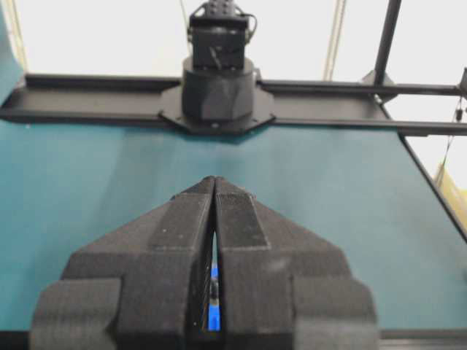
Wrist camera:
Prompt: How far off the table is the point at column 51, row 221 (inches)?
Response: 0

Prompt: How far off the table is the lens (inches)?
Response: 15

